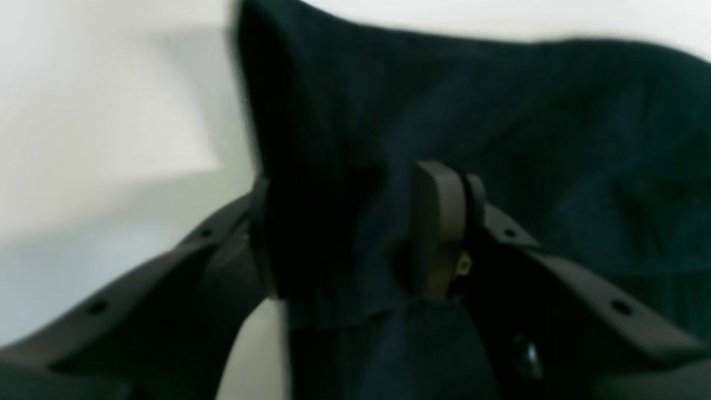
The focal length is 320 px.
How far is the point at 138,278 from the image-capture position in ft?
0.211

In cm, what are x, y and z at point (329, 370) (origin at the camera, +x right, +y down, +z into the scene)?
(-1.0, 6.4, 11.8)

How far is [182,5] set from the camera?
0.458 ft

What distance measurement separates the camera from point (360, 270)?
123 mm

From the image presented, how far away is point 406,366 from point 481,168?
86mm

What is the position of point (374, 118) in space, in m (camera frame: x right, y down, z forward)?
(0.008, -0.032, 0.125)

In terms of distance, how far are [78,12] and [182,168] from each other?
7.8 cm

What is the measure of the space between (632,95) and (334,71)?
0.139 m

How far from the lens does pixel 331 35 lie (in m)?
0.126

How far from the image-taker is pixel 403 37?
0.131m

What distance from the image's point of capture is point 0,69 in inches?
5.06

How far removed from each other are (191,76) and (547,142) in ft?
0.509

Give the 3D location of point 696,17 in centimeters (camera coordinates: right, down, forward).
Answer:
(19.5, -10.5, 17.3)

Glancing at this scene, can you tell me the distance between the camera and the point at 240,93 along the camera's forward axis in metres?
0.140

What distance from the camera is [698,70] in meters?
0.149

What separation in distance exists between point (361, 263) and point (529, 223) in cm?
7.2

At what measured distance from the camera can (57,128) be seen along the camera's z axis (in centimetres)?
13.0
